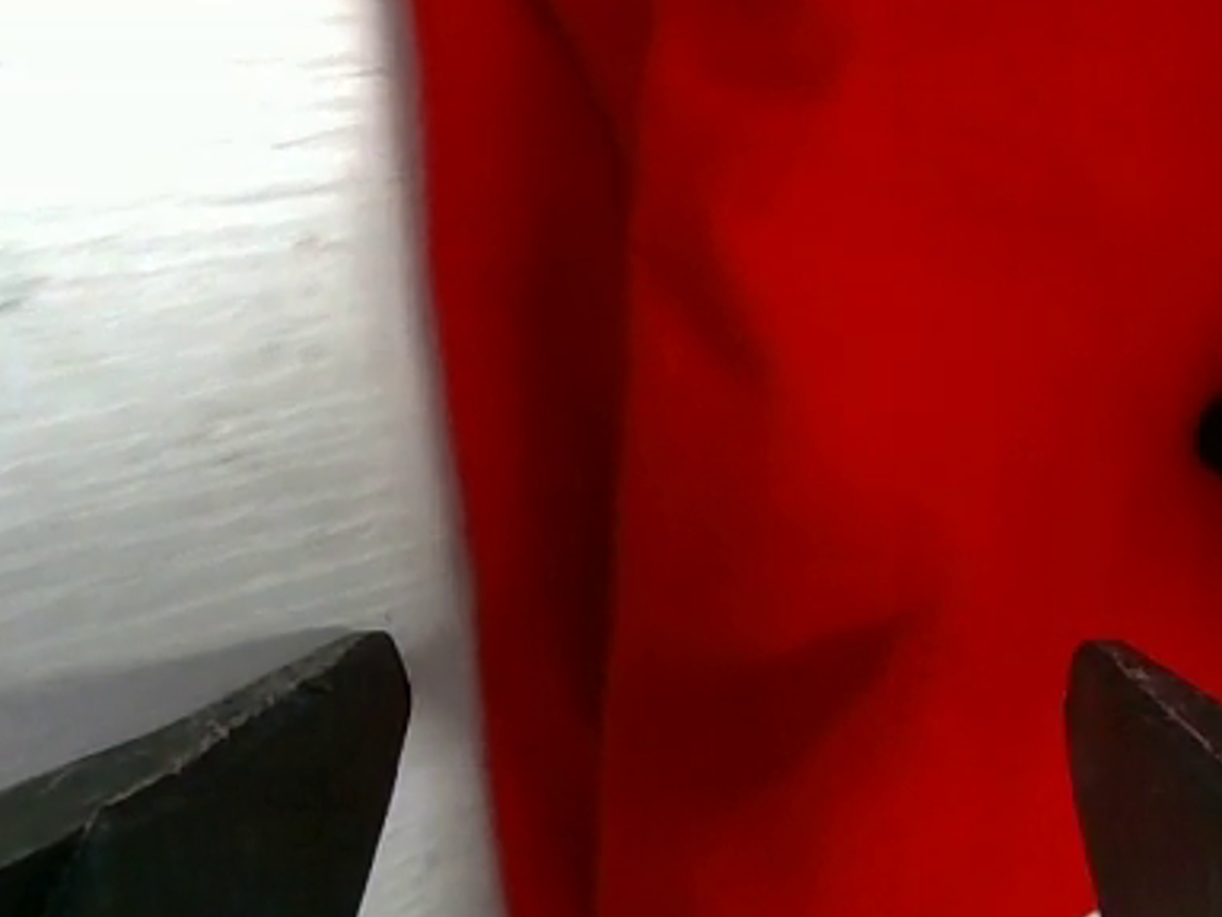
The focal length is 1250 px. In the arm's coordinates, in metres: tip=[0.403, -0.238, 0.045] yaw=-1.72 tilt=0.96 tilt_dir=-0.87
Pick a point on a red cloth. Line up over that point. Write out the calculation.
Red cloth: at (914, 116)
Spot straight below the gripper: (687, 651)
Gap right in the picture ≈ 0.026 m
Gap up in the picture ≈ 0.065 m
Picture right, in the arm's axes = (cos(yaw), sin(yaw)) = (cos(-1.72), sin(-1.72)) = (-0.149, -0.989)
Picture up, in the arm's axes = (-sin(yaw), cos(yaw)) = (0.989, -0.149)
Move = gap right · picture right + gap up · picture up = 0.026 · (-0.149, -0.989) + 0.065 · (0.989, -0.149) = (0.060, -0.035) m
Goal = tip + move = (0.403, -0.238) + (0.060, -0.035) = (0.463, -0.273) m
Length of the move = √(0.060² + (-0.035)²) = 0.069 m
Lined up already (within 0.02 m)? 0.069 ≥ 0.02, so no
